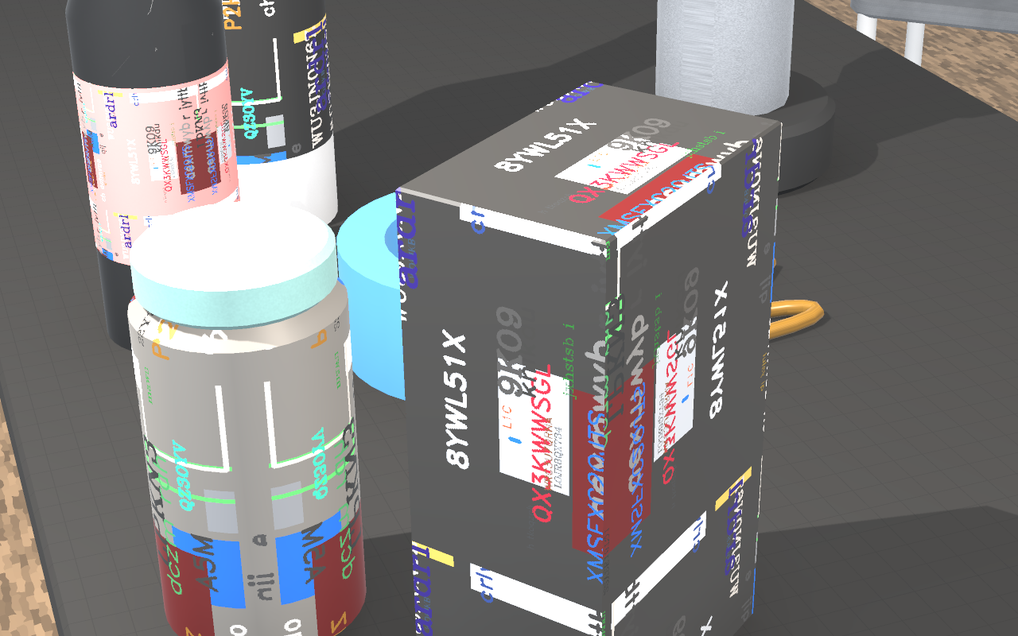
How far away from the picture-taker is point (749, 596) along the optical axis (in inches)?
22.22

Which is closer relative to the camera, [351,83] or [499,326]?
[499,326]

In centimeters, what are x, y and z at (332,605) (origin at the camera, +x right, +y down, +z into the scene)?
(-5.4, 8.8, 54.9)

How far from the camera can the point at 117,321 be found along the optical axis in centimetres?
73.4

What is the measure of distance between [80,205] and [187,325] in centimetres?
39.3

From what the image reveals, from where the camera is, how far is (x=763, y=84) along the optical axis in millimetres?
861

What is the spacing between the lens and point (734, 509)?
53.5 centimetres

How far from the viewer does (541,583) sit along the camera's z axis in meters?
0.483

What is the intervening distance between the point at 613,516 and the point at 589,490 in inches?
0.45

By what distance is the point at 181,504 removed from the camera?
526 mm

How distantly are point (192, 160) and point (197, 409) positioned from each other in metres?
0.214

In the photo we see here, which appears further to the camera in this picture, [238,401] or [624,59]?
[624,59]

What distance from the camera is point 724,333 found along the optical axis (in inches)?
19.55

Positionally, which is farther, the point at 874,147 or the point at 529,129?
the point at 874,147

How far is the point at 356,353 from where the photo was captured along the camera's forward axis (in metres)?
0.709

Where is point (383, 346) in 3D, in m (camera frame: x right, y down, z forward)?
(-0.048, 0.011, 0.691)

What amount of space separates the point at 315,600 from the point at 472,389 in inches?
4.39
